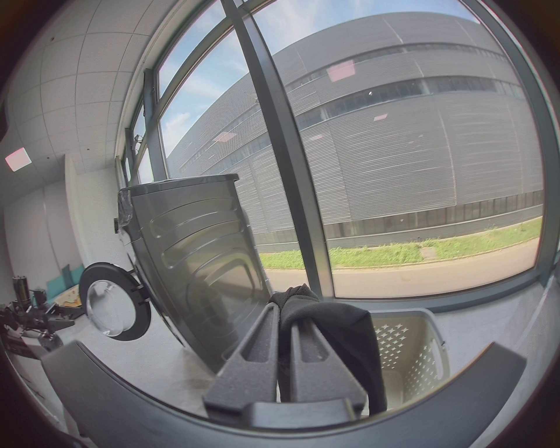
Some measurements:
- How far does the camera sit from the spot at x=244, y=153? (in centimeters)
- The estimated depth of the spot at x=244, y=153 from the camera is 80.2 cm.
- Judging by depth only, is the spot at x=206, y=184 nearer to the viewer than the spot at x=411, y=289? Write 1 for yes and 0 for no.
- 1
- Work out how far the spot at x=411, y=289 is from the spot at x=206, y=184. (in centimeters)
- The estimated distance from the spot at x=206, y=184 to the spot at x=411, y=289 is 98.7 cm.
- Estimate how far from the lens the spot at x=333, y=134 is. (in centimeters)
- Looking through the camera, the spot at x=333, y=134 is about 54.2 cm away.
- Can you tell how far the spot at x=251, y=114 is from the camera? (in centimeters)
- The spot at x=251, y=114 is at a depth of 70.4 cm.
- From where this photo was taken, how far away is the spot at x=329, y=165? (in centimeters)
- The camera sees the spot at x=329, y=165 at a depth of 59.4 cm.
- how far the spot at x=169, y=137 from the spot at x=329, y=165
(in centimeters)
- Measured point to point, the spot at x=169, y=137 and the spot at x=329, y=165 are 166.2 cm apart.
